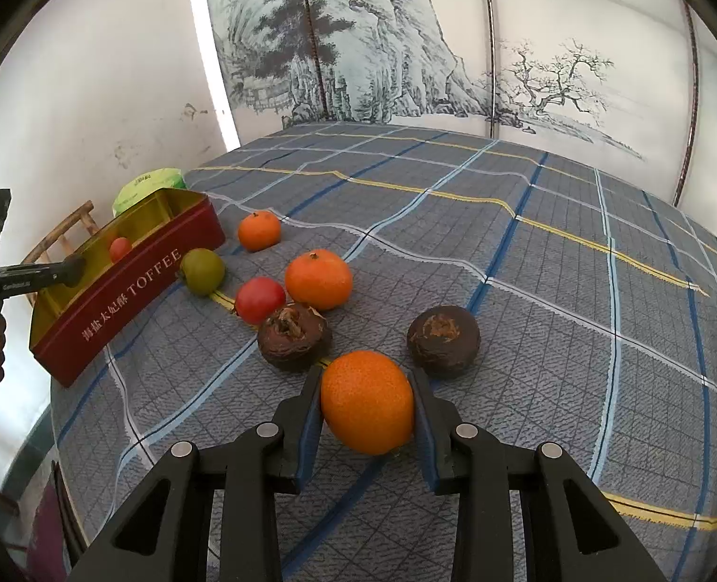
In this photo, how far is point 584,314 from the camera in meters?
0.151

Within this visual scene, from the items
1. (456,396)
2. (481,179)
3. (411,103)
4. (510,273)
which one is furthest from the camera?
(411,103)

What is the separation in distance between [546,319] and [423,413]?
120mm

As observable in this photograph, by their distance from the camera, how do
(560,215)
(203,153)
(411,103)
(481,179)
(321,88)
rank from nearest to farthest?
1. (560,215)
2. (481,179)
3. (411,103)
4. (321,88)
5. (203,153)

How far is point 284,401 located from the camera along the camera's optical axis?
0.093 metres

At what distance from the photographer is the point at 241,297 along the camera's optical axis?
16.6 centimetres

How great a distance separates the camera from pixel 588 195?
284 mm

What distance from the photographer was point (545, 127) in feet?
1.571

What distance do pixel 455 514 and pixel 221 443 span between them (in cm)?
11.3

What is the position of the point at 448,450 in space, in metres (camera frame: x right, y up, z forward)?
(0.025, -0.045, 0.070)

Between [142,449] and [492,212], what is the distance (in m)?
0.328

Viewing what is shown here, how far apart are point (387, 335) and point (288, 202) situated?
0.219 metres

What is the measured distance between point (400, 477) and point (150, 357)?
0.180 meters

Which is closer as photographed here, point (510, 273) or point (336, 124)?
point (510, 273)

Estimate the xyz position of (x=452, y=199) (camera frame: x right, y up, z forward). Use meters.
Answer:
(0.095, 0.094, 0.277)

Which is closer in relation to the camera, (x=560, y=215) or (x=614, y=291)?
(x=614, y=291)

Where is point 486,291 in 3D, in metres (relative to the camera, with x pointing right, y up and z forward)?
(0.084, 0.000, 0.178)

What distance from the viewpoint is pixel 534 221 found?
0.239 meters

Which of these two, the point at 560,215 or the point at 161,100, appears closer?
the point at 560,215

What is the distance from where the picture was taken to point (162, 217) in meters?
0.340

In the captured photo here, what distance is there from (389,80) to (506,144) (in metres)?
0.381

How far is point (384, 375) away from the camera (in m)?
0.097

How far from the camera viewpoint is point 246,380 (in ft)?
0.486
